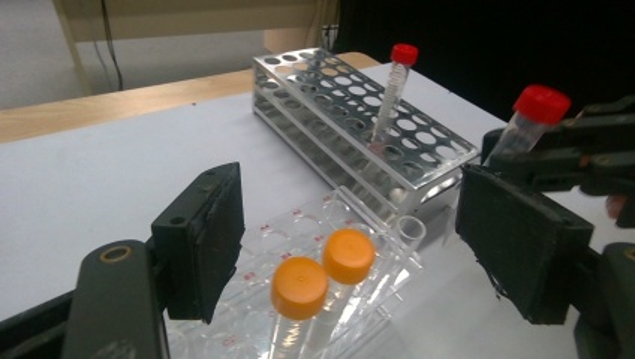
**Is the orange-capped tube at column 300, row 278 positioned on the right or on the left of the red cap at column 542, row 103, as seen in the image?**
left

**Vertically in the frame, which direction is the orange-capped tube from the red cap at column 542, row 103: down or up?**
down

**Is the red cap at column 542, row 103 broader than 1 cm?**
yep

